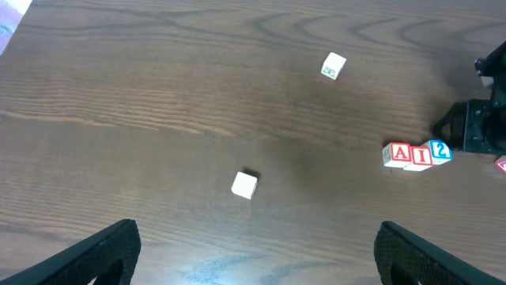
Prompt: Give your best guess for how wide the pale block at pixel <245, 182> is.
Response: 0.032 m

Prompt: Where along the depth axis is the numbered block at pixel <441, 153>, counting from the camera?
Response: 0.384 m

Prompt: Say the depth of the pale block at pixel <245, 182>.
Response: 0.384 m

